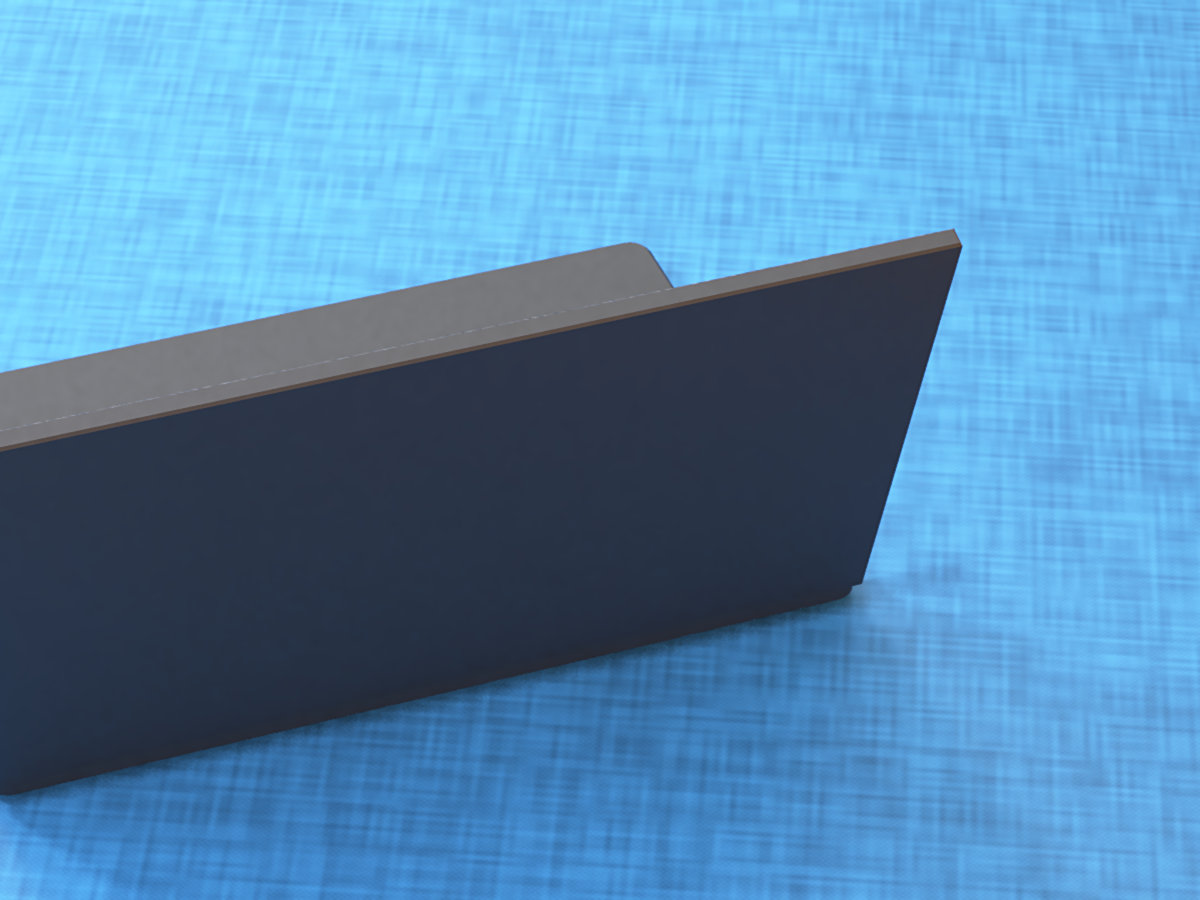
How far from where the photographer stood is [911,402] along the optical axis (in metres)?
1.571

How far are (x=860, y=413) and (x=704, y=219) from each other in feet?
1.026

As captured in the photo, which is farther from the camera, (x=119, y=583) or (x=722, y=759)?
(x=722, y=759)

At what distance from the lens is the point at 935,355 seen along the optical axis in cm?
179.1

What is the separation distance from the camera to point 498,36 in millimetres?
1969

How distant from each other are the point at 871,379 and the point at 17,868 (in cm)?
34.7

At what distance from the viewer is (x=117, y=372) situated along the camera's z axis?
1.754 meters

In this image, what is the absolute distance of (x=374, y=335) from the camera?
69.90 inches

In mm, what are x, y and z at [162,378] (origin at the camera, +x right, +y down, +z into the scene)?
(-174, -29, 1751)

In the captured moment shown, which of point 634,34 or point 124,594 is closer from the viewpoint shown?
point 124,594

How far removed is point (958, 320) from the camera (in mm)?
1810

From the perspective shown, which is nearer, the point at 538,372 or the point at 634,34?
the point at 538,372

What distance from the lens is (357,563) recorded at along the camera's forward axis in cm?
153.1

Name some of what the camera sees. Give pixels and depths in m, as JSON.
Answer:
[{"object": "laptop", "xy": [439, 491], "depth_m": 1.512}]

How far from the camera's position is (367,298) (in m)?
1.795

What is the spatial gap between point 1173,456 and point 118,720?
0.448 m

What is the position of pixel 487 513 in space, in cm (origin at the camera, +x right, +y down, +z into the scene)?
(-3.9, 2.2, 153.4)

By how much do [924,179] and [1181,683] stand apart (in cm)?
33.2
